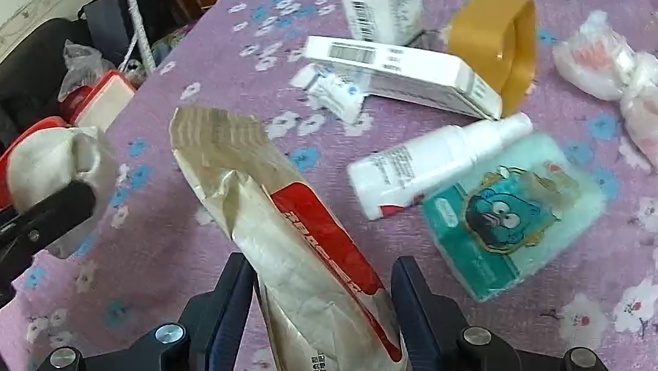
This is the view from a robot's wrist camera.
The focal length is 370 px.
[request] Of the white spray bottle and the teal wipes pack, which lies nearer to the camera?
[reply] the teal wipes pack
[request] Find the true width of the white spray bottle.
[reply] roughly 3 cm
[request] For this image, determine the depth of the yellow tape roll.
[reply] roughly 16 cm
